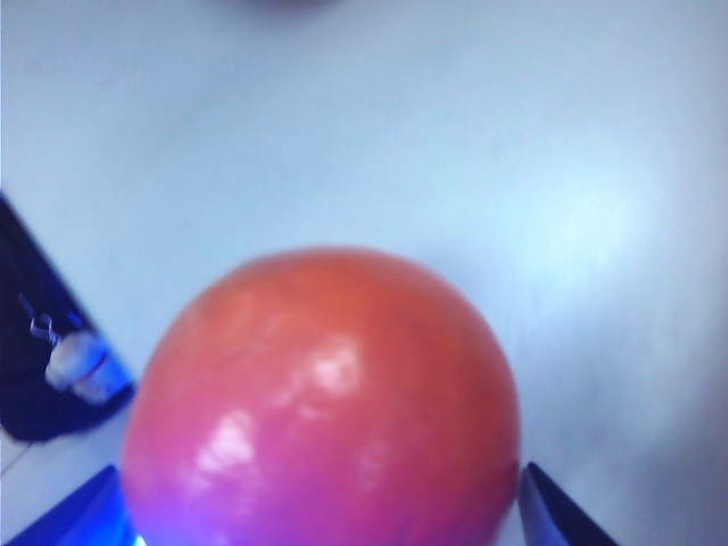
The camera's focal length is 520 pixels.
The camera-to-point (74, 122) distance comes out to 218 millimeters.
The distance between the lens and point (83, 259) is 192 millimeters.
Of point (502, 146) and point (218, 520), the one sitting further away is point (502, 146).
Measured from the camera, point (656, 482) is 131 millimeters away.
